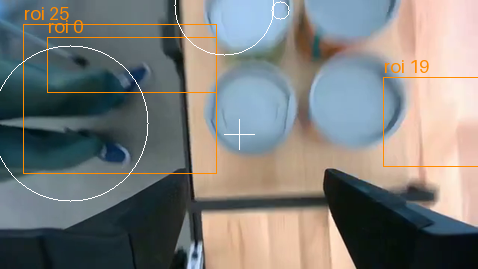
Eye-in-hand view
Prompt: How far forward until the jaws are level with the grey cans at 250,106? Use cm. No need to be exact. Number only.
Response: 8

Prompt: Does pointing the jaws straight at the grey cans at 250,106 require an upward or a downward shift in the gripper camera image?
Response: up

